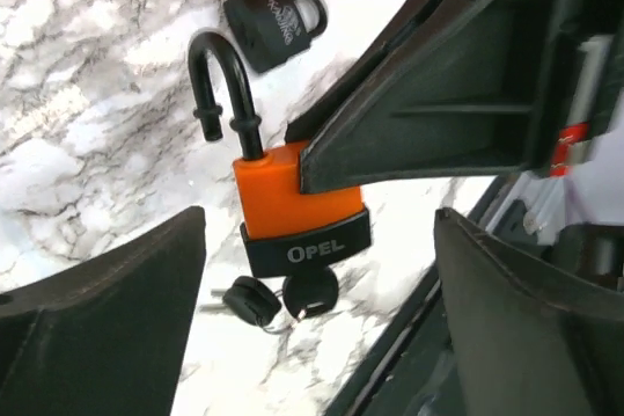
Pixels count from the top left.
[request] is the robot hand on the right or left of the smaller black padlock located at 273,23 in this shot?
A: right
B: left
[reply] A
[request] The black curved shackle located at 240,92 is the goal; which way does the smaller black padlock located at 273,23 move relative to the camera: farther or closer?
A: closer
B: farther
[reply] A
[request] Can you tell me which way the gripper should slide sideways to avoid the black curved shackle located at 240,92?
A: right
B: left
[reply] A
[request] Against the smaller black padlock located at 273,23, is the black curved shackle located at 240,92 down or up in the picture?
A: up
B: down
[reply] B
